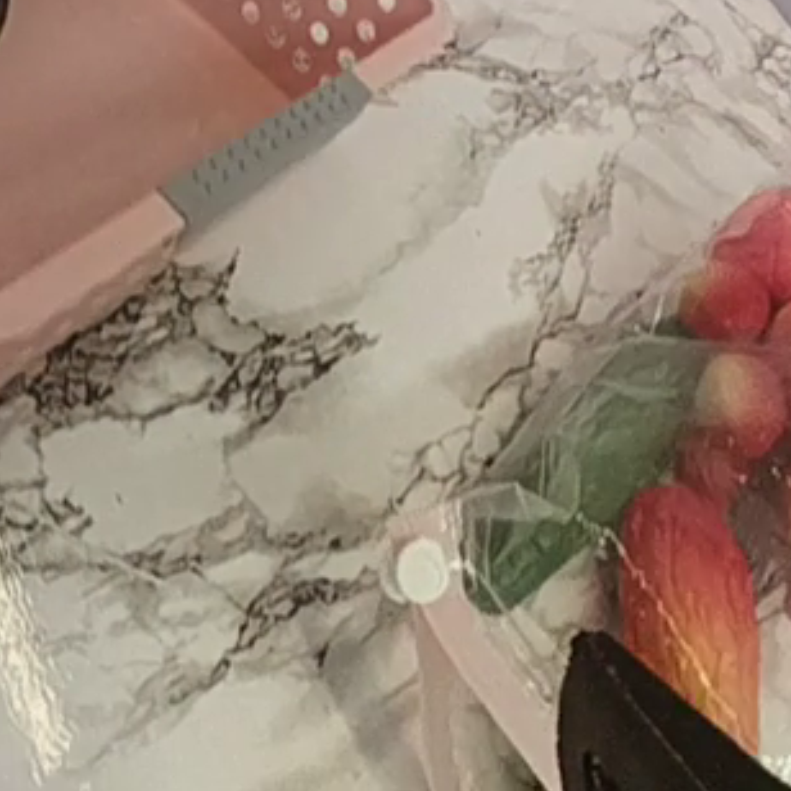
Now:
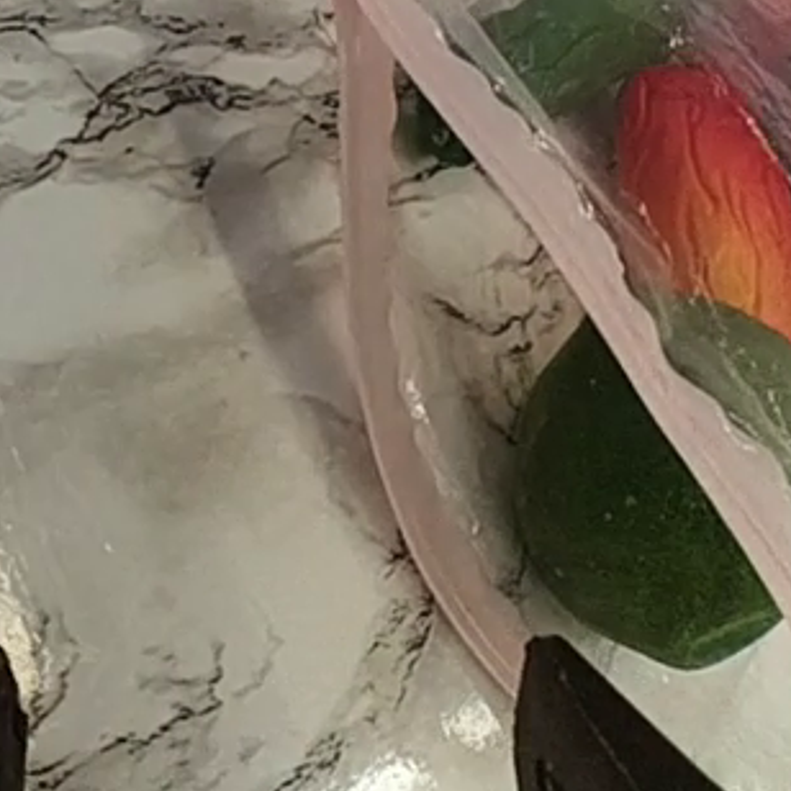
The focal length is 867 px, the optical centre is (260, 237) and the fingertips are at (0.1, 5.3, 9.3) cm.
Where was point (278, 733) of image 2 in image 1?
out of view
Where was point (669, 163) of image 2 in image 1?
[658, 580]
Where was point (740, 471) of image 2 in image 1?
out of view
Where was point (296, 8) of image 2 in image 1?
[376, 502]
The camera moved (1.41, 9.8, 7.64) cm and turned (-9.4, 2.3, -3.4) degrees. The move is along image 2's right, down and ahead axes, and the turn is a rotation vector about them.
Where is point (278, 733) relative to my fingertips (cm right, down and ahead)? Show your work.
Same point in image 1: out of view, so can't triangulate
Depth by eye ≈ 14.0 cm
Right of the camera ≈ 0.3 cm
Down from the camera ≈ 9.0 cm
From the fingertips = (right, down, depth) − fingertips = (0.3, 9.0, 14.0) − (0.1, 5.3, 9.3) = (0.2, 3.7, 4.7) cm
Between the fingers? no
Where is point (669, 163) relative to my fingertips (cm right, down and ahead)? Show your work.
Same point in image 1: (658, 580)
Lens distortion: too large to triangulate
Depth by eye ≈ 20.0 cm
Right of the camera ≈ 10.2 cm
Down from the camera ≈ -1.9 cm
From the fingertips = (right, down, depth) − fingertips = (10.2, -1.9, 20.0) − (0.1, 5.3, 9.3) = (10.1, -7.2, 10.7) cm
Between the fingers? no
